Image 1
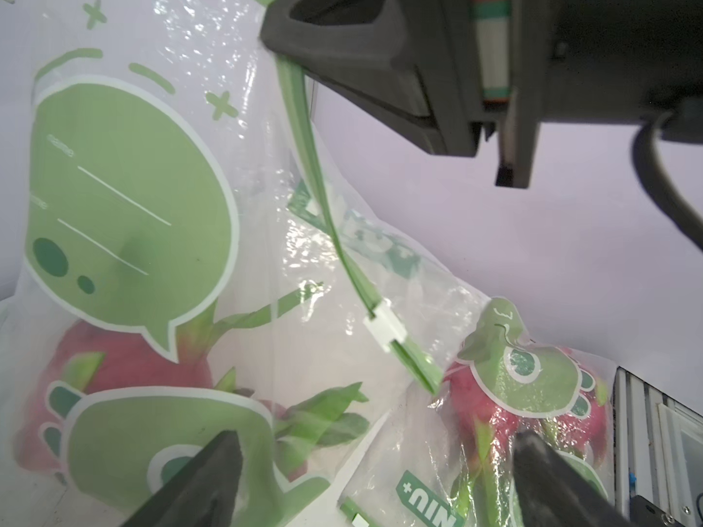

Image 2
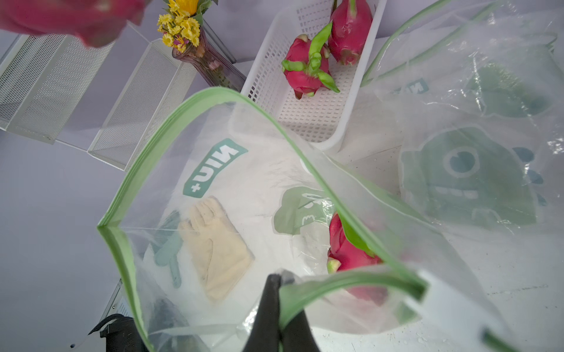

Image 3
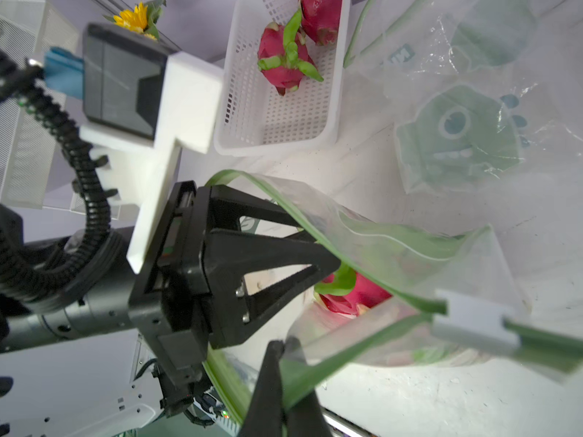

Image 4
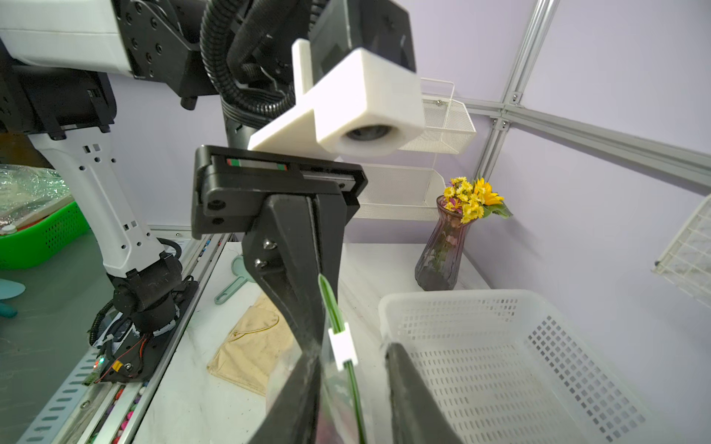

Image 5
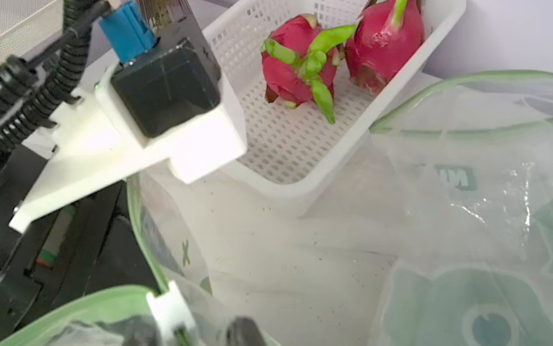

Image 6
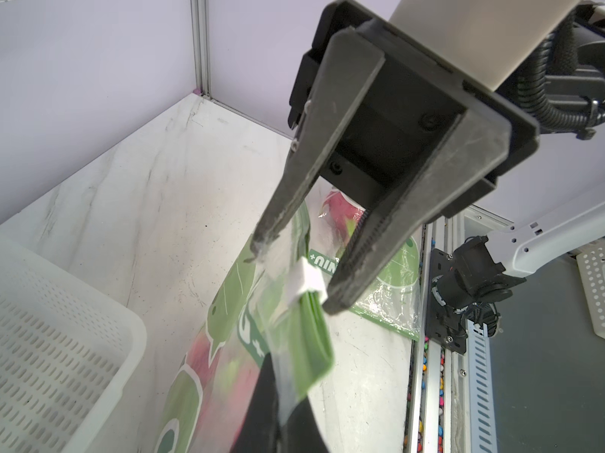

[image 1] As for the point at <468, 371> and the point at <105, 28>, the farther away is the point at <468, 371>.
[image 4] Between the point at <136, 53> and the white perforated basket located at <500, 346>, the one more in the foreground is the point at <136, 53>.
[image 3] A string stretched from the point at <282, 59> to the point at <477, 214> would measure three hundred seventy-eight millimetres.
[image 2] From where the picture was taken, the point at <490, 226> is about two hundred fifty-eight millimetres away.
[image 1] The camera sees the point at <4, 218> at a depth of four hundred eight millimetres.
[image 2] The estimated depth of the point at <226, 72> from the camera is five hundred sixteen millimetres.
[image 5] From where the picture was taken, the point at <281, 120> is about five hundred eighty-seven millimetres away.
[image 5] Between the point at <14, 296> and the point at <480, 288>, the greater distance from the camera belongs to the point at <480, 288>.
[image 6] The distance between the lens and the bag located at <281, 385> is seventy-five millimetres.
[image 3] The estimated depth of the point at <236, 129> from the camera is five hundred twenty-five millimetres.
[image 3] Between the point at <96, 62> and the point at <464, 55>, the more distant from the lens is the point at <464, 55>.
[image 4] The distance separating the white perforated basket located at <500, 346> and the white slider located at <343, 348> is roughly five hundred fifty-two millimetres.
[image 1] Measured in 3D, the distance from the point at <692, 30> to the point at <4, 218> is five hundred seventy-two millimetres.
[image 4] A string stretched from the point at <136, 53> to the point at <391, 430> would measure five hundred seven millimetres.
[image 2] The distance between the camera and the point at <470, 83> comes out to three hundred twenty-four millimetres.
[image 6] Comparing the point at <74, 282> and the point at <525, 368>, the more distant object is the point at <525, 368>.
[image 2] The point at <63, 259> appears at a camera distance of five hundred twenty-four millimetres.
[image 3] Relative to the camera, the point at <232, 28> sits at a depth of five hundred eleven millimetres.
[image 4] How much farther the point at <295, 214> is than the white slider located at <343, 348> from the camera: twenty-seven millimetres.
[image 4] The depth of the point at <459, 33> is five hundred seventy-three millimetres.
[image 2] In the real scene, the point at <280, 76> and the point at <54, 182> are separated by six hundred four millimetres, point to point.
